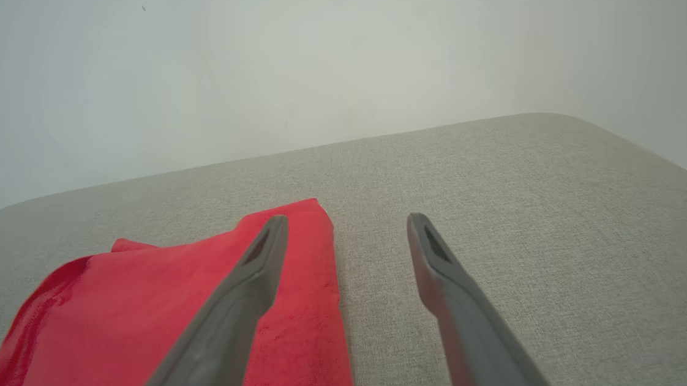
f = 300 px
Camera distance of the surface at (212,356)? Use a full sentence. Seen from the camera, the surface at (212,356) lies at a depth of 6.0 cm.
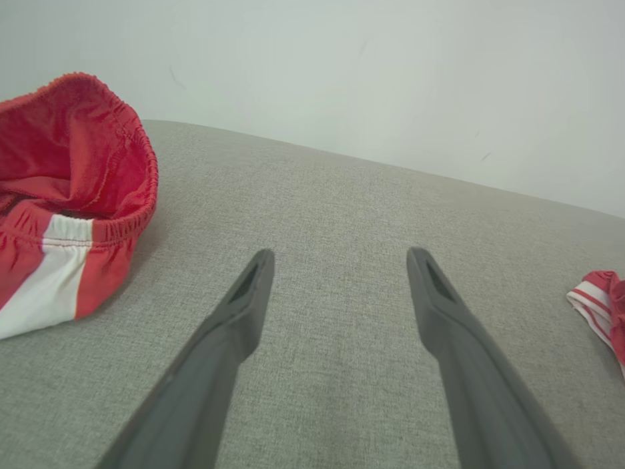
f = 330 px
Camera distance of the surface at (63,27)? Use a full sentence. Seen from the camera, the surface at (63,27) lies at a depth of 57.3 cm.
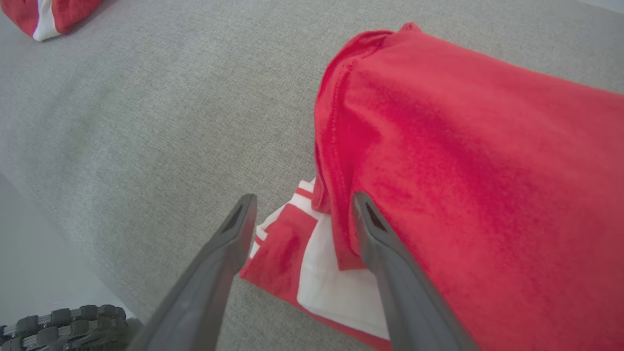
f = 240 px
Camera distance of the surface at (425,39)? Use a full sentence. Seen from the camera, the surface at (425,39) lies at a depth of 14.0 cm.
